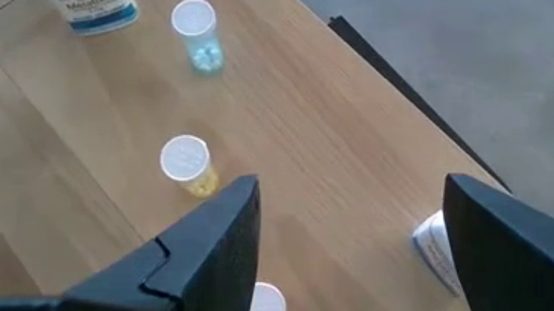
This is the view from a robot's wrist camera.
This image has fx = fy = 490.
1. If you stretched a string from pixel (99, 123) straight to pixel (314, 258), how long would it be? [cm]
Estimated: 17 centimetres.
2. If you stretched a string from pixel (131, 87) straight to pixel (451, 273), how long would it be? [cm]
Estimated: 25 centimetres.
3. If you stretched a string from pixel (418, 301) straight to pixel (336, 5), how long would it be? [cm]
Estimated: 132 centimetres.
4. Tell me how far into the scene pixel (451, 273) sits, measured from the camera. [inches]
About 11 inches.
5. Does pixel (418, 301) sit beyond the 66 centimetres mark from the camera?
No
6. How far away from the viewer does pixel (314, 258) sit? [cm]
Close to 32 centimetres.
